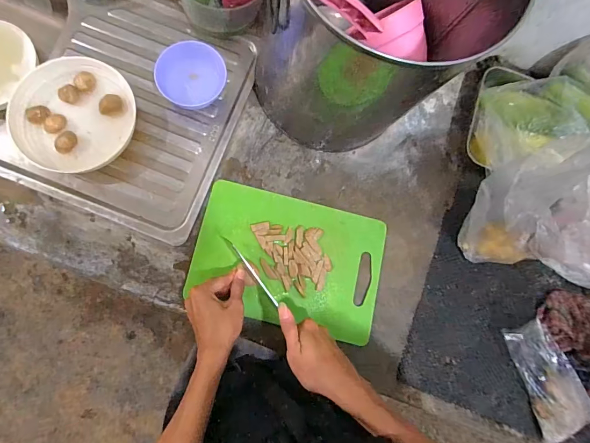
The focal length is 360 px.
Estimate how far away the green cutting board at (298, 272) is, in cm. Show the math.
Edges: (197, 238), (379, 287)
True size ≈ 30.3 cm
Size in pixels = √((379 − 197)² + (287 − 238)²) = 188 px
Distance from the camera = focal length × true size ÷ size in pixels = 360 × 30.3 ÷ 188 = 58.0 cm
